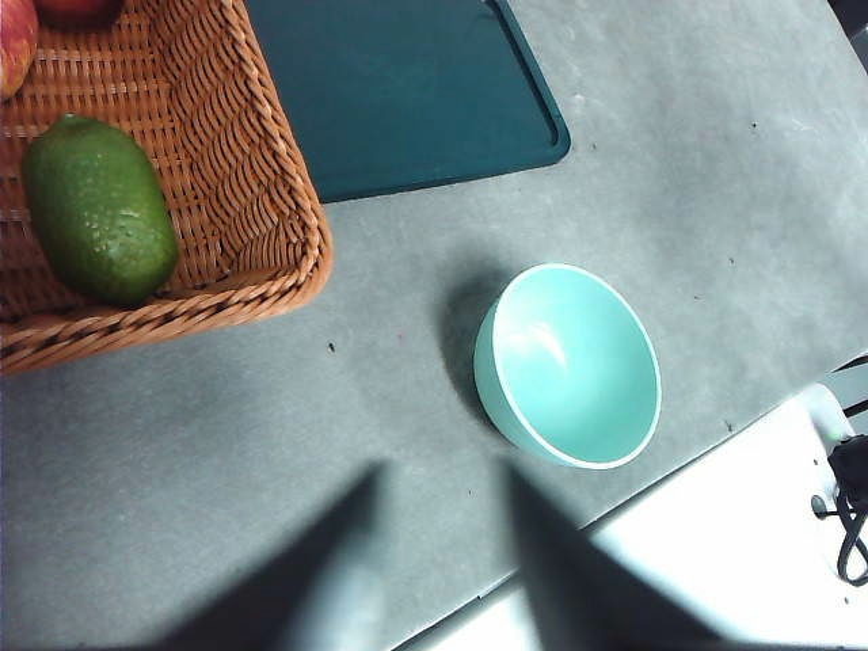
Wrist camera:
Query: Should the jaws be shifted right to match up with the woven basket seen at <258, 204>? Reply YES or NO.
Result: NO.
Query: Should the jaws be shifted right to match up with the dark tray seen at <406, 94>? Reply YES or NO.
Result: NO.
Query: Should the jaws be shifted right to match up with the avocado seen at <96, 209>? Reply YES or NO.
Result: NO.
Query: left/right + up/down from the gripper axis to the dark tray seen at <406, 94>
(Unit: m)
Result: 0.027 m left, then 0.072 m up.
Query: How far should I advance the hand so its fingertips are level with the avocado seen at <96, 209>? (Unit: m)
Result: 0.142 m.
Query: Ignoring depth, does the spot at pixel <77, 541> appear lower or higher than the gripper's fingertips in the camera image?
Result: Lower.
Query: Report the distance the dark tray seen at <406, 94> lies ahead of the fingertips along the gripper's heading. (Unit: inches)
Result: 13.5 in.
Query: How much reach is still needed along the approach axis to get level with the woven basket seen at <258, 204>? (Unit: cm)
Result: 19.8 cm.
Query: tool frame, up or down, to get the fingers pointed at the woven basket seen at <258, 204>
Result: Up.
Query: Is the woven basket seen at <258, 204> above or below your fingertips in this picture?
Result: Above.
